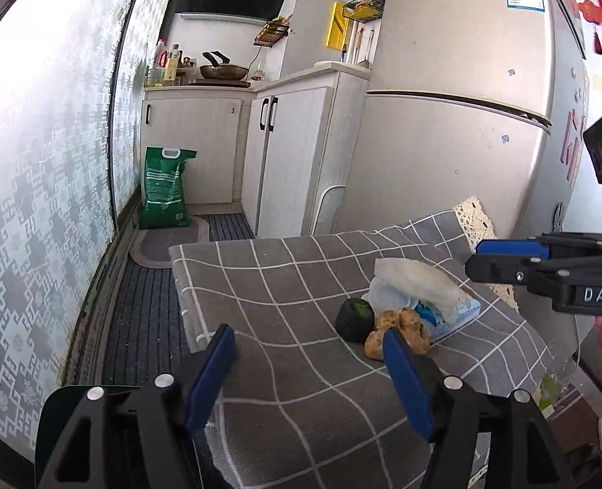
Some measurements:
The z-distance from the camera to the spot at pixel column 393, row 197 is 45.0 cm.
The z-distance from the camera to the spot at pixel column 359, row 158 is 54.8 cm.
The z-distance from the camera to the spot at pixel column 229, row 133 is 126.2 cm.
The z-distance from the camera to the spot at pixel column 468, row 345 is 15.6 cm.
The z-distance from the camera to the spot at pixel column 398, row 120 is 41.8 cm.
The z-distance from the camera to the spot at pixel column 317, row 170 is 61.3 cm.
